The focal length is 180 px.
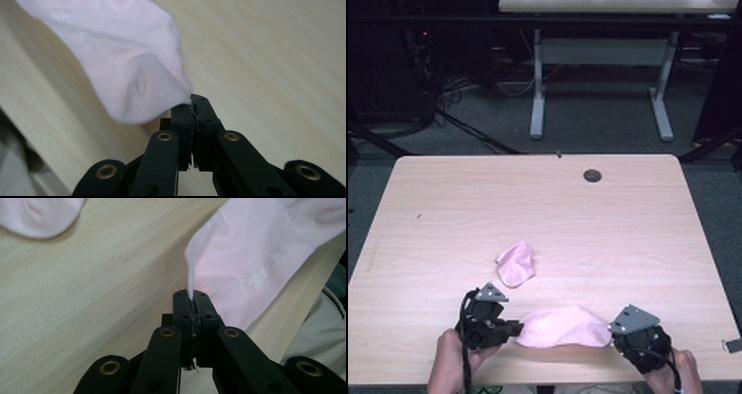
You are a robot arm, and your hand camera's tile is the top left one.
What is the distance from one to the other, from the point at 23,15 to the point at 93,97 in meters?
0.095

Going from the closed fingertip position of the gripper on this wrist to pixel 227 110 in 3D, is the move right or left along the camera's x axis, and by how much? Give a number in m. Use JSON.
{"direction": "right", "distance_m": 0.040}

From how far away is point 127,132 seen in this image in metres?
0.135

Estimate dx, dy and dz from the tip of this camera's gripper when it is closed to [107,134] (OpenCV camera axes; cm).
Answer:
(-5.7, 2.1, 1.9)

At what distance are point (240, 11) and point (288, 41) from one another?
68 mm

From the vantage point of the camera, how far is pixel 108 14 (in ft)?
0.471

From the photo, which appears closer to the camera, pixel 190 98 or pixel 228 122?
pixel 190 98

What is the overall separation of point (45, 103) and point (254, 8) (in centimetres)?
24.2

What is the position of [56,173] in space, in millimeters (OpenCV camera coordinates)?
(-77, 50, 116)

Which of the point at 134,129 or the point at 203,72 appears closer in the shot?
the point at 134,129

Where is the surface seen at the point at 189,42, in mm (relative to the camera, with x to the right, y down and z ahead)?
(17, -56, 177)

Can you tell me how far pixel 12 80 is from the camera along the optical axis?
0.130 meters

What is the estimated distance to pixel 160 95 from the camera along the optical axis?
95 mm

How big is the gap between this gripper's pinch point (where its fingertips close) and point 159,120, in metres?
0.030

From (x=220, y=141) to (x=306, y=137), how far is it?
15.1 centimetres

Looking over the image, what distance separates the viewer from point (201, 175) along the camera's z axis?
137 mm

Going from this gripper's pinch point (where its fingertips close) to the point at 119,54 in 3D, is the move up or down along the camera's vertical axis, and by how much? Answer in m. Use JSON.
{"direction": "up", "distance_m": 0.035}

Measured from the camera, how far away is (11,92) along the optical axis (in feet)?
0.416

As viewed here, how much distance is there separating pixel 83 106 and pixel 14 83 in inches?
2.04

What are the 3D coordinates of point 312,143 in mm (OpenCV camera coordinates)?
(135, 44, 169)

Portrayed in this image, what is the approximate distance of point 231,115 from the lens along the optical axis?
15.9 cm

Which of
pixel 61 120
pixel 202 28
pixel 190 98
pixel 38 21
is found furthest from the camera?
pixel 202 28

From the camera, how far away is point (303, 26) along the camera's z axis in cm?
22.6

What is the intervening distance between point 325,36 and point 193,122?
9.96 inches

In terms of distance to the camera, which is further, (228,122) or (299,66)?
(299,66)

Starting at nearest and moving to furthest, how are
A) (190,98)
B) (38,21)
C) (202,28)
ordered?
(190,98) → (38,21) → (202,28)

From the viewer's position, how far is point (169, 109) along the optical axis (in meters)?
0.094
